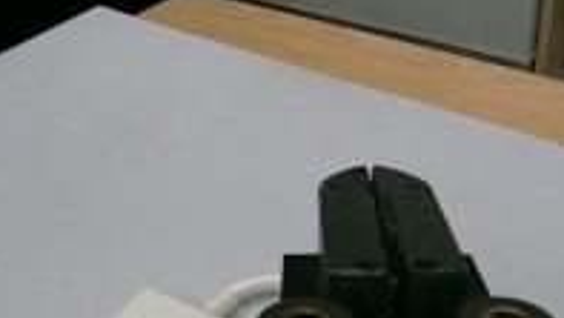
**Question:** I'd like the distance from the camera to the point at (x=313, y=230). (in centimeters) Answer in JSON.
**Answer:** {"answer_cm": 29.4}

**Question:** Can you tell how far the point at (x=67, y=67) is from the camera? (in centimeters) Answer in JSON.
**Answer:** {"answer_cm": 46.4}

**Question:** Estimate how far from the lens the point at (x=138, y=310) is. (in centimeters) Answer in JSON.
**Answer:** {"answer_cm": 23.6}

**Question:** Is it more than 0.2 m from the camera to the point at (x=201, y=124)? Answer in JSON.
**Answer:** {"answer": true}

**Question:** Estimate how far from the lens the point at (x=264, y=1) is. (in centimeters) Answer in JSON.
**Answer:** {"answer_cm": 174.0}

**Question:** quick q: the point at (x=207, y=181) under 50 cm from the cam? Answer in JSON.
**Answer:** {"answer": true}

